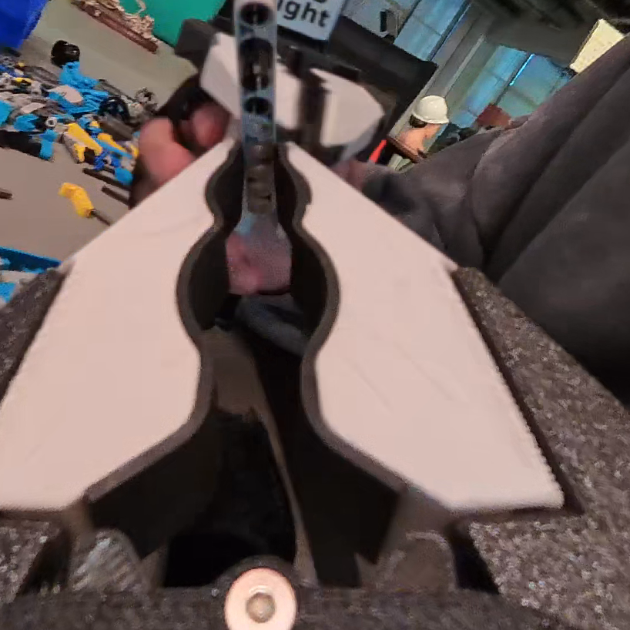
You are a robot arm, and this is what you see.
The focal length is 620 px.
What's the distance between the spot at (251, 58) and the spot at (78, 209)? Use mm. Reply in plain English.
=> Around 339 millimetres, point to point.
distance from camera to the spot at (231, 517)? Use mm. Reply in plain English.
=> The camera is 258 millimetres from the spot at (231, 517).
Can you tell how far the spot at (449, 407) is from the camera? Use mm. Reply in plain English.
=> It's about 78 millimetres away.
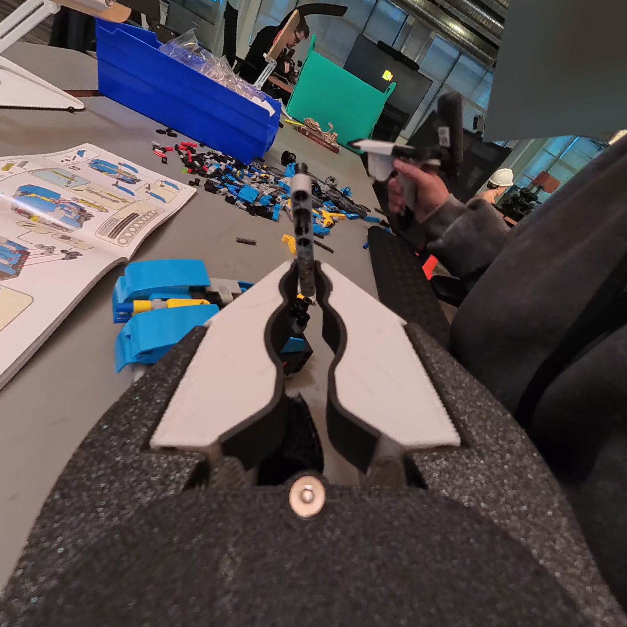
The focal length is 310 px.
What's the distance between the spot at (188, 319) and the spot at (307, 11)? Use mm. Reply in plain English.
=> Around 1828 millimetres, point to point.
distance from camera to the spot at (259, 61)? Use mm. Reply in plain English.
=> The camera is 2319 millimetres from the spot at (259, 61).
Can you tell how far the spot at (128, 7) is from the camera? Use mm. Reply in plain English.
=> It's about 391 millimetres away.
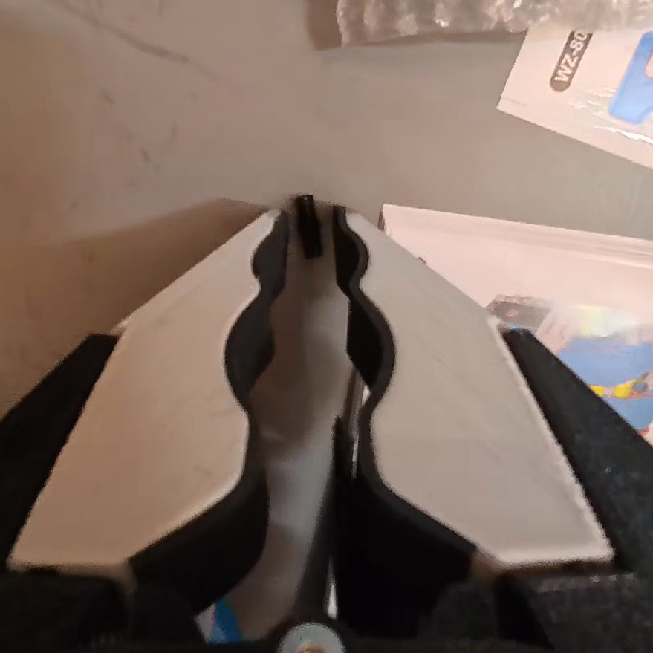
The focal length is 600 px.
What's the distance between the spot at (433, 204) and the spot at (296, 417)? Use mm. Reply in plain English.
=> Around 69 millimetres, point to point.
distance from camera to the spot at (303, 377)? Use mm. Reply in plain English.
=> The camera is 167 millimetres from the spot at (303, 377).
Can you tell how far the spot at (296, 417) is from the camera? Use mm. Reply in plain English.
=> It's about 170 millimetres away.
